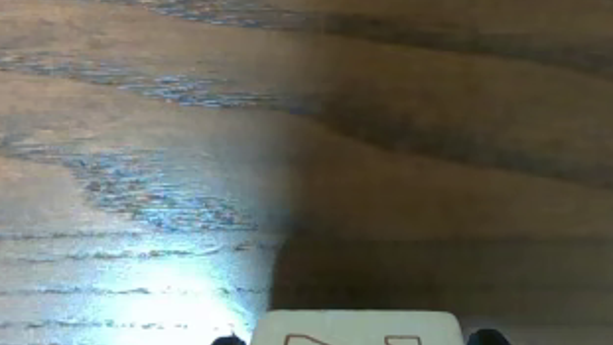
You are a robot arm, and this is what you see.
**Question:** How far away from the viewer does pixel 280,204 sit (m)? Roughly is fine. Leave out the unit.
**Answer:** 0.11

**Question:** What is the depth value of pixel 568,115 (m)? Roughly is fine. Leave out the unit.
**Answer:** 0.10

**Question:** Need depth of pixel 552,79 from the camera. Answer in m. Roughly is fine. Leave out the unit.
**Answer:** 0.10

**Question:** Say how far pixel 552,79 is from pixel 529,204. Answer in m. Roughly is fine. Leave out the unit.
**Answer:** 0.02

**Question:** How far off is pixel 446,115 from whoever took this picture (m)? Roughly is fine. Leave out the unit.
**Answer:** 0.10

